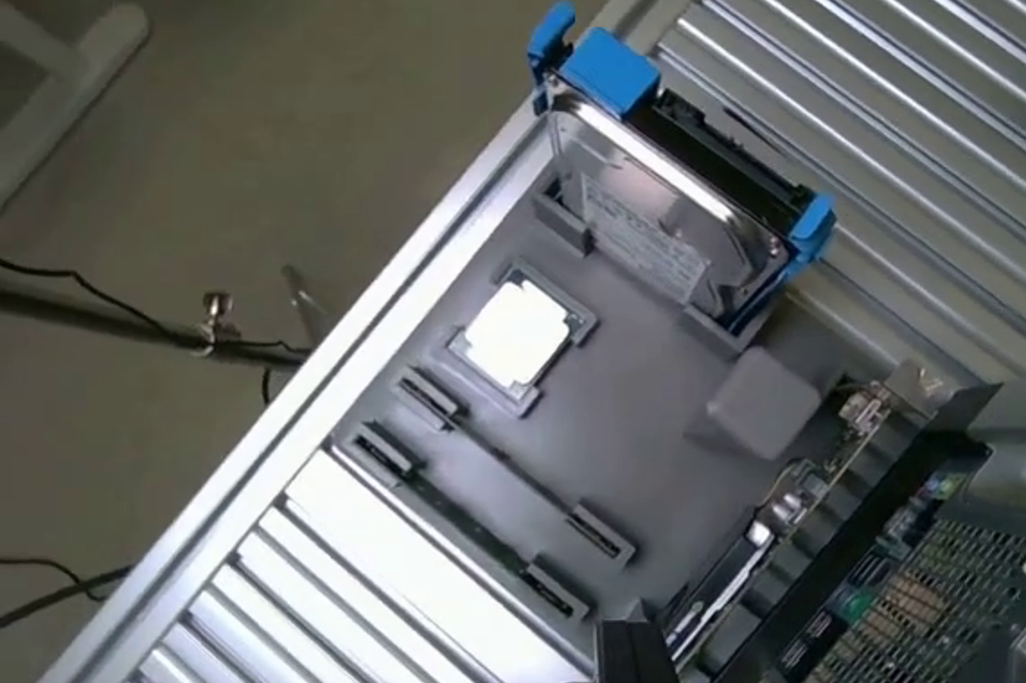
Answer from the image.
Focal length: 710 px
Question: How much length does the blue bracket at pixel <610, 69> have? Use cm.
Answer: I'd put the blue bracket at pixel <610, 69> at 2.9 cm.

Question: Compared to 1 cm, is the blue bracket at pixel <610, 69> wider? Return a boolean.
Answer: True

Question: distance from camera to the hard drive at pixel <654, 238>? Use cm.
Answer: It's 28.4 cm away.

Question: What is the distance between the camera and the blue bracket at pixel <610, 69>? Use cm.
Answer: Around 22.4 cm.

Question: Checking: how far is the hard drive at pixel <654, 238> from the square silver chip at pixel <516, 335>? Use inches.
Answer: Somewhere around 4.0 in.

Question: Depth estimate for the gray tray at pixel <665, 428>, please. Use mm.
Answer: 361 mm from the camera.

